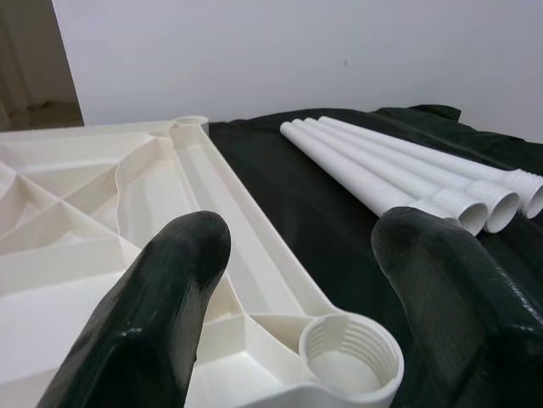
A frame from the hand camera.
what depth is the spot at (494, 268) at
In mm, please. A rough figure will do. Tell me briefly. Roughly 65 mm.
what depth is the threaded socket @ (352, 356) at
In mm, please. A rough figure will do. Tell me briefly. Roughly 170 mm.
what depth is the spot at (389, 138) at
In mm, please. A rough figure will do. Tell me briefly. Roughly 502 mm.
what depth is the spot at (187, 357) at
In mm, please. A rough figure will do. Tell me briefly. Roughly 68 mm.
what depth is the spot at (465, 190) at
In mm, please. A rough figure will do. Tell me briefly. Roughly 357 mm.
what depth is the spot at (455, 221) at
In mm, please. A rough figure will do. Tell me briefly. Roughly 334 mm.
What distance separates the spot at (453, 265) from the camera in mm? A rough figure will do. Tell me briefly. Somewhere near 67 mm.
